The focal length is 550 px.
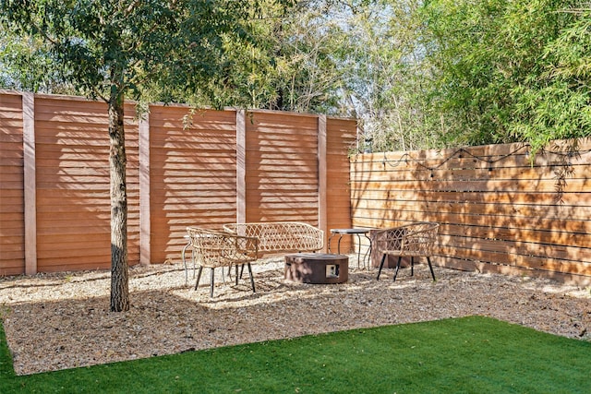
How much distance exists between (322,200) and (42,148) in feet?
14.2

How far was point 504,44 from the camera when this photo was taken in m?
6.32

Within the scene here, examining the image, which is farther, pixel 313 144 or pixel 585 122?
pixel 313 144

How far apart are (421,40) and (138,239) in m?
5.01

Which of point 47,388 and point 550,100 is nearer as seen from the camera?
point 47,388

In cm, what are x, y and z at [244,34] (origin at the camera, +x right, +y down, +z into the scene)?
(-41, -131, 446)

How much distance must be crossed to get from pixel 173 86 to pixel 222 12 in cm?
78

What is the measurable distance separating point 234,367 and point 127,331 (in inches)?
50.3

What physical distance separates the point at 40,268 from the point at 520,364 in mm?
6015

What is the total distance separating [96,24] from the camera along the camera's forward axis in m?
4.30

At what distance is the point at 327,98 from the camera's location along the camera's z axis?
42.4 ft

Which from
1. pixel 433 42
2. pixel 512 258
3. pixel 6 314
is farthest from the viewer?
pixel 433 42

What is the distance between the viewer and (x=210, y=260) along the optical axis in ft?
18.9

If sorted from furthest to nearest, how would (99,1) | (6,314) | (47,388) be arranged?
(6,314) → (99,1) → (47,388)

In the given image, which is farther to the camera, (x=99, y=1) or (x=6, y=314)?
(x=6, y=314)

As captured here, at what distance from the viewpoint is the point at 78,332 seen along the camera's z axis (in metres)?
4.38

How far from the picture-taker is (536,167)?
21.2 feet

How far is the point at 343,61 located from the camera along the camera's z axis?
12.5 meters

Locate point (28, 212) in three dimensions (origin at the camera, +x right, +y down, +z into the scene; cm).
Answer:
(-343, 20, 711)

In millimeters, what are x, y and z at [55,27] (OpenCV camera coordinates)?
(-1888, -1339, 4367)

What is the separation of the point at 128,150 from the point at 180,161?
75 centimetres

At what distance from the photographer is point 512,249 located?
679 centimetres

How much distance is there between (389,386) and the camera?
3.19 metres
